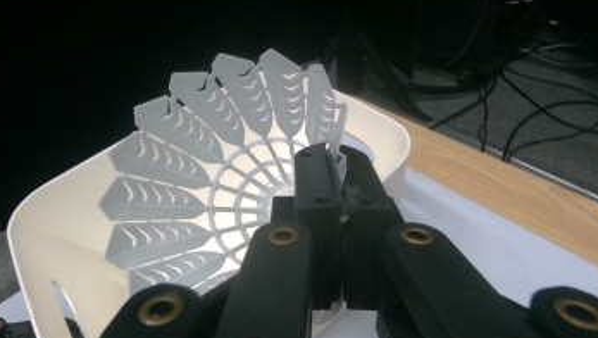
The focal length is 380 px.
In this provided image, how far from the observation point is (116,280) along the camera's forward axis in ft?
1.169

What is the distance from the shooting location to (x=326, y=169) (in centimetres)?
10.4

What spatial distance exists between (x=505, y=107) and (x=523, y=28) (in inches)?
16.34

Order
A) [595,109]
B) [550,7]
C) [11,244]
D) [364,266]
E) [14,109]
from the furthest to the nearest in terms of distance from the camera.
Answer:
[550,7] → [595,109] → [14,109] → [11,244] → [364,266]

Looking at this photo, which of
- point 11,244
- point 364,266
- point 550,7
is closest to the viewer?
point 364,266

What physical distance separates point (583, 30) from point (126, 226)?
1950 mm

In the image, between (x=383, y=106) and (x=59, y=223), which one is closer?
(x=59, y=223)

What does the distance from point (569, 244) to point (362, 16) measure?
1.252 metres

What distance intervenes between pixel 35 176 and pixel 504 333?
139.6cm

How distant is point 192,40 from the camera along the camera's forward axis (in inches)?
50.20

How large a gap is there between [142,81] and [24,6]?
14.57 inches

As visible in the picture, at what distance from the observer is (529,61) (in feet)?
5.477

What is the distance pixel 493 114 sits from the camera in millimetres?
1466

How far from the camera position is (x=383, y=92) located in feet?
5.215

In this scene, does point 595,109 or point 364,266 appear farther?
point 595,109

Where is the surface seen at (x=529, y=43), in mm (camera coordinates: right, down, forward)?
(1091, -591, 1765)

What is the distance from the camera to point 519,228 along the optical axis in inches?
14.72

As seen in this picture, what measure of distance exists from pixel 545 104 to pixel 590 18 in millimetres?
381

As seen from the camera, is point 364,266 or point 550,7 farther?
point 550,7

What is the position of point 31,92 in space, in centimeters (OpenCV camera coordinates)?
(-76.1, -21.8, 103.6)

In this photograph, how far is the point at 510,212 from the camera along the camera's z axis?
0.413 metres

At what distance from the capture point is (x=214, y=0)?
4.141ft

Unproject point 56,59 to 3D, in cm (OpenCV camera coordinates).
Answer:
(-69.5, -31.3, 103.9)
